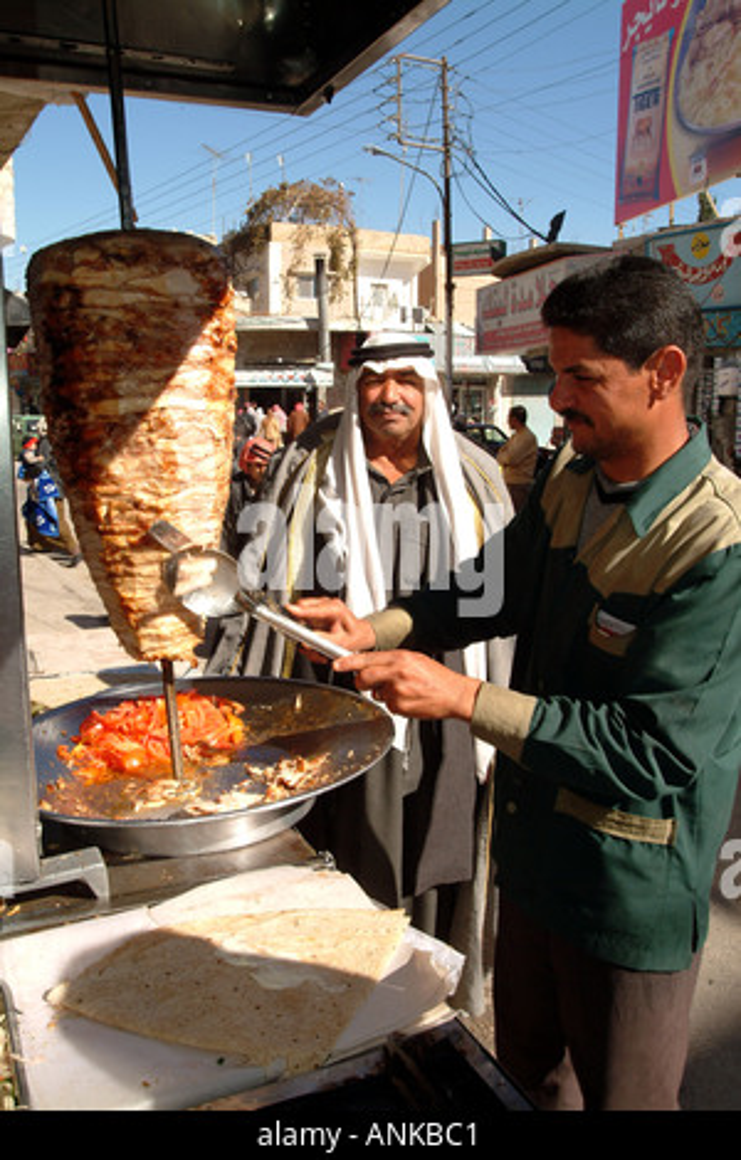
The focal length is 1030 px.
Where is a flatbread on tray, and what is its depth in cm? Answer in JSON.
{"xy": [243, 983], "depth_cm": 119.4}
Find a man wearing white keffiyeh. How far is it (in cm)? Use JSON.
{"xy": [366, 556], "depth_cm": 215.7}
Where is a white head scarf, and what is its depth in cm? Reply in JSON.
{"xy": [359, 502], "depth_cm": 216.8}
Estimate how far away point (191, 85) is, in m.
1.609
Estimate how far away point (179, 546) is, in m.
1.363
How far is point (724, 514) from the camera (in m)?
1.331
